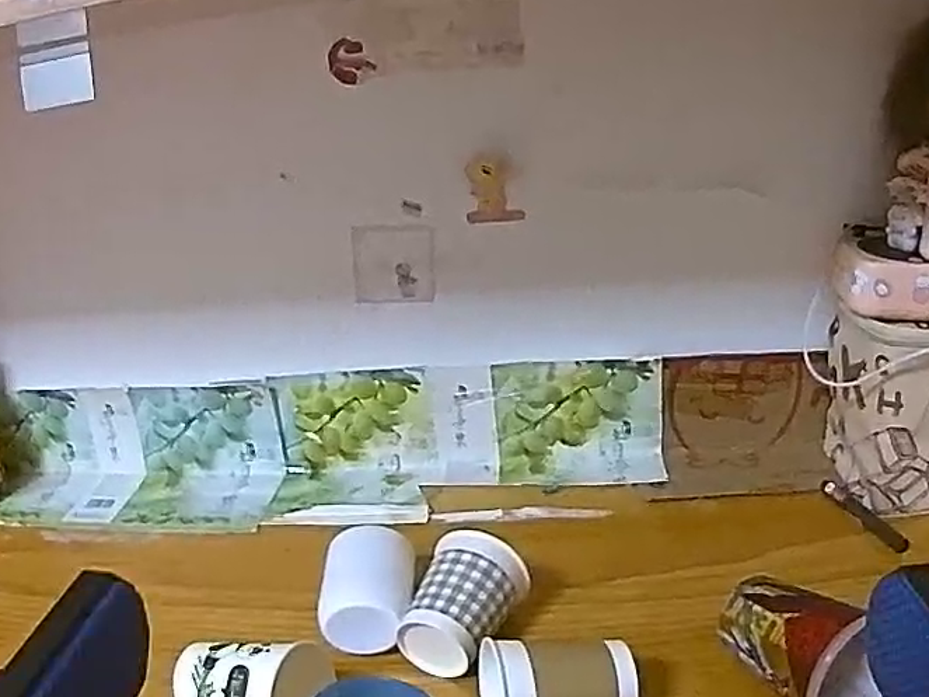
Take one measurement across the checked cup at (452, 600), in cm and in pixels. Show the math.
True size ≈ 6.3 cm
Opposite edges: (417, 583), (502, 626)
Apparent size = √((502 - 417)² + (626 - 583)²) = 95 px
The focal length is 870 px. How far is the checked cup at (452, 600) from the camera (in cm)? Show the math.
Distance from the camera = focal length · true size / apparent size = 870 · 6.3 / 95 = 57.7 cm
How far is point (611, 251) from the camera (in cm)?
74.8
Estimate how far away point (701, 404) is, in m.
0.79
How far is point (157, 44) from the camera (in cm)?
69.3
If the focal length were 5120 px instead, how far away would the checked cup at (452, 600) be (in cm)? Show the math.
Distance from the camera = focal length · true size / apparent size = 5120 · 6.3 / 95 = 339.5 cm
